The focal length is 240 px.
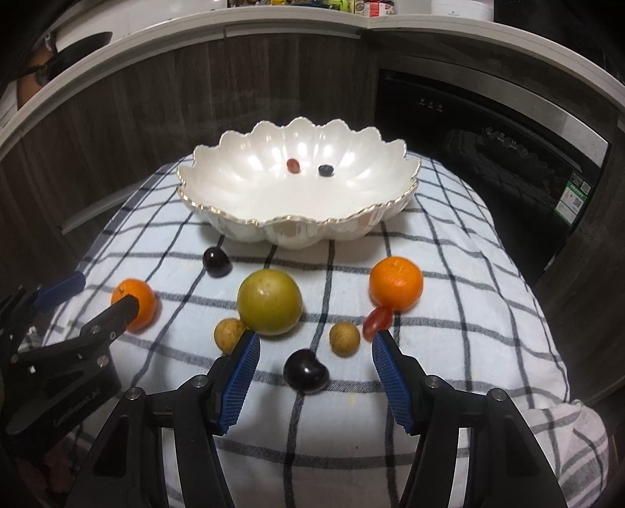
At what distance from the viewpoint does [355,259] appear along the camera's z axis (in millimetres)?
230

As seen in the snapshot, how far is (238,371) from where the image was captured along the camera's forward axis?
85mm

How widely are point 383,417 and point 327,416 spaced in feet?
0.122

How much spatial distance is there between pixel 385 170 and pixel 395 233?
0.324ft

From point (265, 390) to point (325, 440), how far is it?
0.171 feet

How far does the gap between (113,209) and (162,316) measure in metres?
0.539

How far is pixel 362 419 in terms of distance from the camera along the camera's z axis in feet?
0.433

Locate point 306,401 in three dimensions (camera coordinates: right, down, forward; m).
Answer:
(-0.006, 0.086, 0.142)

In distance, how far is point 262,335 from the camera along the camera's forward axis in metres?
0.175

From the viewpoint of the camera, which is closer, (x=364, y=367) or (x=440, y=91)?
(x=364, y=367)

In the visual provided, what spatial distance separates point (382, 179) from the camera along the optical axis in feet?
0.957

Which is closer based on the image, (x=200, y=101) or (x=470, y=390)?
(x=470, y=390)

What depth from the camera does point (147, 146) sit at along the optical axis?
417mm

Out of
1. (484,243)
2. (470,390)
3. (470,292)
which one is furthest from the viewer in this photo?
(484,243)

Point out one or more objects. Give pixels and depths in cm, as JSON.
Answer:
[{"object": "dark cherry", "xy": [306, 371], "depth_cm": 13.7}, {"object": "red grape tomato", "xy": [377, 321], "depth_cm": 16.9}, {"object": "green-yellow citrus", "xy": [269, 302], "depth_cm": 15.2}, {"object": "white scalloped bowl", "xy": [243, 230], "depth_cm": 18.5}]

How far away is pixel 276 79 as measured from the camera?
44.7 cm

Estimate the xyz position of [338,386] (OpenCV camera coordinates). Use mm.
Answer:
(15, 79, 149)

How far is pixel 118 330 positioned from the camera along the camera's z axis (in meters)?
0.107
